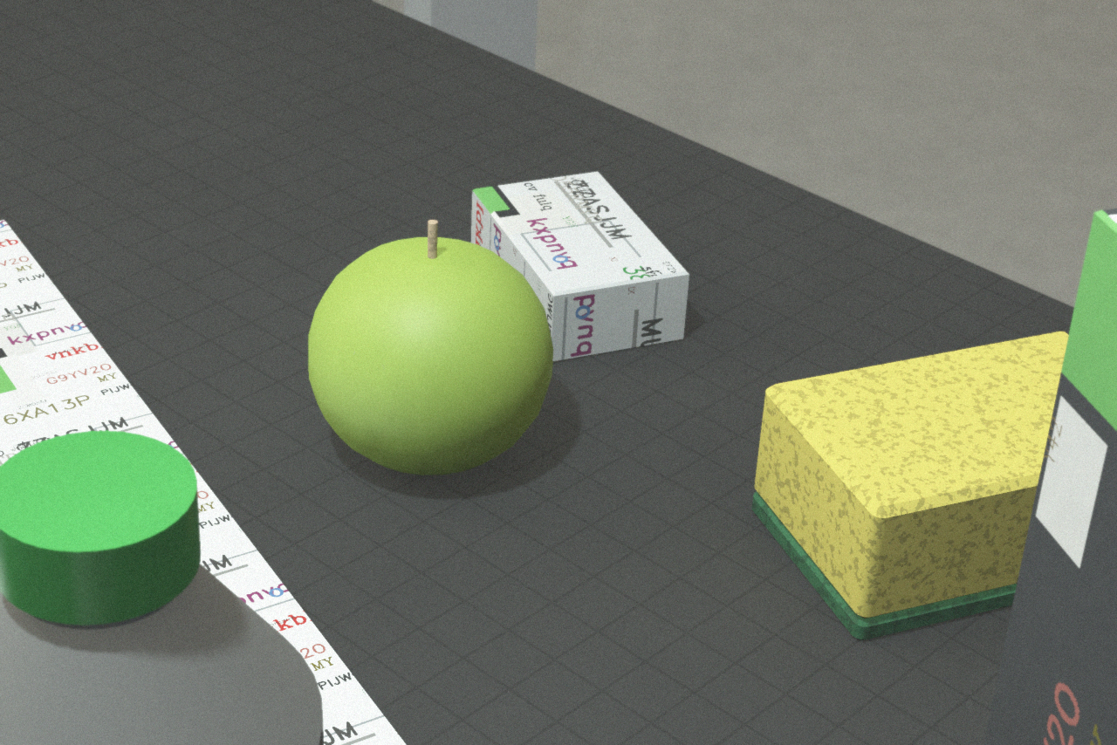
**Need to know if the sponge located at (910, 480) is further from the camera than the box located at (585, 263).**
no

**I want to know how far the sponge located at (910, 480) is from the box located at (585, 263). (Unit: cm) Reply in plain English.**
Roughly 15.0cm in a straight line.

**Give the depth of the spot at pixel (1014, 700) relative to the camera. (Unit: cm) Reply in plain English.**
The camera is 36.9cm from the spot at pixel (1014, 700).

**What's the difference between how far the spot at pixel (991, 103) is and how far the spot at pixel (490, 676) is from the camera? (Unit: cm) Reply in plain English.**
About 215.9cm.

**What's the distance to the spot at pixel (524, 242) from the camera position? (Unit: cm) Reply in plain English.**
62.2cm.

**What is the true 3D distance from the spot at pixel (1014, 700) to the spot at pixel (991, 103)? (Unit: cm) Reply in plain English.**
I get 236.4cm.

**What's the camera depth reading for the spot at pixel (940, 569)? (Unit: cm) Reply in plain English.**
Approximately 50.4cm.

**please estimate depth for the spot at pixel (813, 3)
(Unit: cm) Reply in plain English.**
About 290.8cm from the camera.

